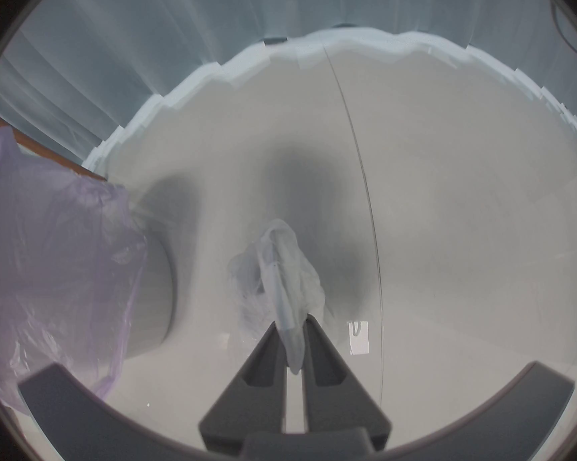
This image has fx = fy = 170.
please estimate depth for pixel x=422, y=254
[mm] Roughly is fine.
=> 141 millimeters.
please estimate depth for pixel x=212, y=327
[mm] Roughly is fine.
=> 176 millimeters.
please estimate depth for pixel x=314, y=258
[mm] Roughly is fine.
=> 169 millimeters.
